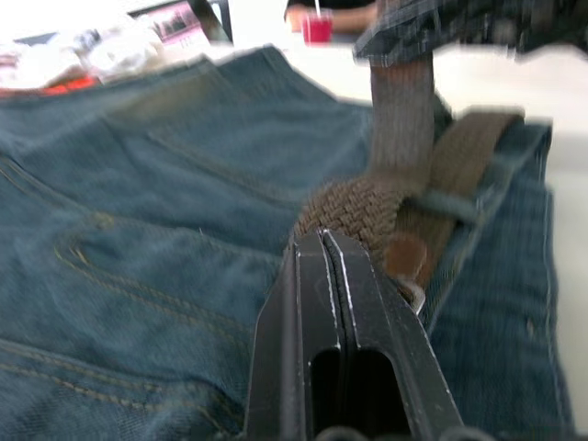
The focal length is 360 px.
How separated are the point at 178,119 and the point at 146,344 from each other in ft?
0.697

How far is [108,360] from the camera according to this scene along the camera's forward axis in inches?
4.80

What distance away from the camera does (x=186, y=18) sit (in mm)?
832

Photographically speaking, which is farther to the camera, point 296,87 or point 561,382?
point 296,87

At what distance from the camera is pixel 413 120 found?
0.181m

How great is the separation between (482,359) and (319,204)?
71 millimetres

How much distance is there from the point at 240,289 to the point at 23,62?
45.2 cm

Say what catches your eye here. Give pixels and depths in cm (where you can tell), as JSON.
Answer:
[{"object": "braid", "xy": [367, 207], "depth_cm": 11.8}, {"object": "silver buckle", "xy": [415, 295]}]

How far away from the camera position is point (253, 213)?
7.21 inches

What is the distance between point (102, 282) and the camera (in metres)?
0.149

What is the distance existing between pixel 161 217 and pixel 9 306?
2.84 inches

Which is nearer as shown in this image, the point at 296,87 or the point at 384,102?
the point at 384,102

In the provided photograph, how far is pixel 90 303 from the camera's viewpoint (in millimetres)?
141

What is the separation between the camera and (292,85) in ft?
1.159

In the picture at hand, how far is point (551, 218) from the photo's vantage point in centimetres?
17.3

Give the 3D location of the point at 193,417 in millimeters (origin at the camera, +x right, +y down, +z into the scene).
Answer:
(-29, 56, 103)

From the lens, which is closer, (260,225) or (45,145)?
(260,225)

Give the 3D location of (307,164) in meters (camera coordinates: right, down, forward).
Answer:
(0.009, -0.036, 0.235)
